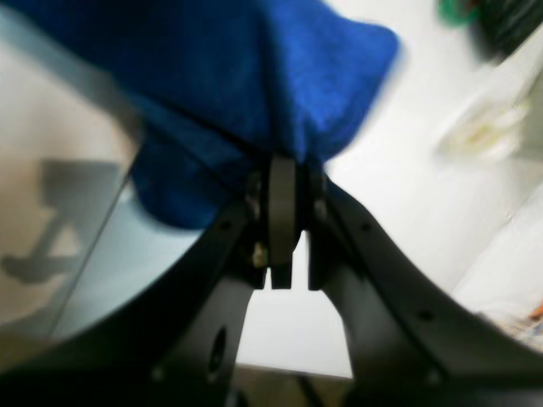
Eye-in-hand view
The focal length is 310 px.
Q1. I want to know how far the spot at [429, 176] is from the camera.
A1. ~363 mm

Q2. the depth at the spot at [501, 194]?
A2. ~429 mm

Q3. How far is it from the spot at [487, 83] over to the spot at [54, 26]?
A3. ~420 mm

Q4. Kindly provide the distance between the spot at [363, 256] and the spot at [501, 194].
A4. ~480 mm

